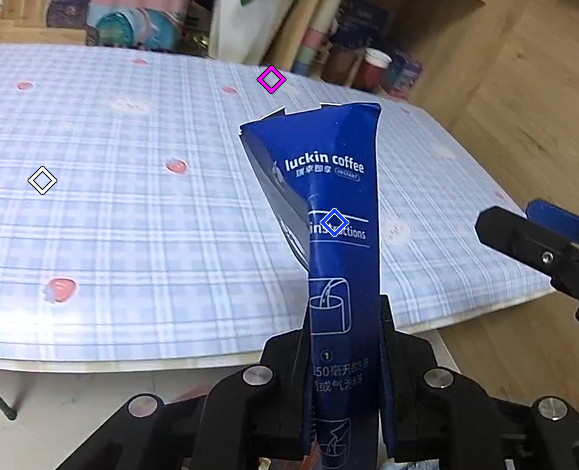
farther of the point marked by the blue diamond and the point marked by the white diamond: point marked by the white diamond
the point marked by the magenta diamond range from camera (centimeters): 71.3
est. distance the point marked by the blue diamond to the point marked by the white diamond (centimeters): 37.9
